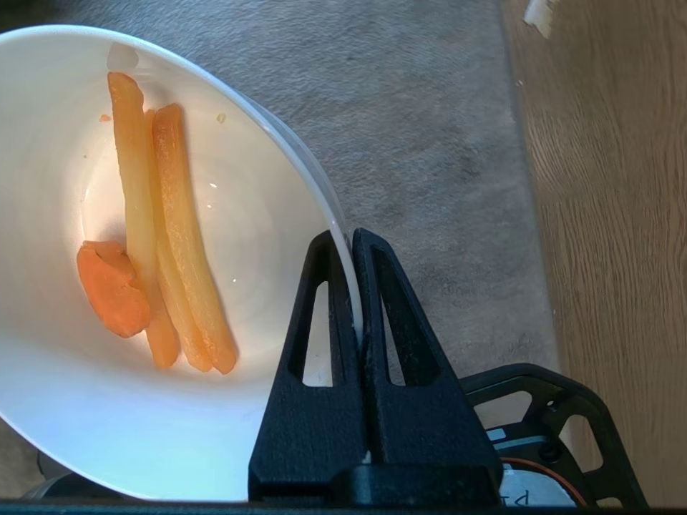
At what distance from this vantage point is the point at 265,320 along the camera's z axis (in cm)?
14.8

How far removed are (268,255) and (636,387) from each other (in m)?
0.879

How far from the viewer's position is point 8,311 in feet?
0.423

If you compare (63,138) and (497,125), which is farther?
(497,125)

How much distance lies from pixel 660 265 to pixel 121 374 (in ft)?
2.760

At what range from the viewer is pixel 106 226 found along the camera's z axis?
0.143 metres

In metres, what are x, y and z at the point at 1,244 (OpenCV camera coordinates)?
(-0.100, -0.004, 0.126)

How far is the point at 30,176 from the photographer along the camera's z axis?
127mm

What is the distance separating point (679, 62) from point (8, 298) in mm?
855

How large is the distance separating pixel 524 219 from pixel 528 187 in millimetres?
50

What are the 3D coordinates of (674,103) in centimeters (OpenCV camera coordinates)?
(48.3, -22.6, 69.8)

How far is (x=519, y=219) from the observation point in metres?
0.738

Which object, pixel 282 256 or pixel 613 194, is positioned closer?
pixel 282 256

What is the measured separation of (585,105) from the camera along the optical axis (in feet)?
2.295

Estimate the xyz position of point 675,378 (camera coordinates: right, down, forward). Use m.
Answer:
(0.561, 0.205, 0.806)

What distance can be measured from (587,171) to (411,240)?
0.937ft

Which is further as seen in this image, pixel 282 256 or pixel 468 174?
pixel 468 174

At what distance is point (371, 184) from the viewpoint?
0.726 metres

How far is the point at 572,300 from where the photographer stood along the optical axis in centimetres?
77.3

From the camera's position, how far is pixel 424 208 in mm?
735

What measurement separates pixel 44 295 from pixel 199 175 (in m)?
0.062
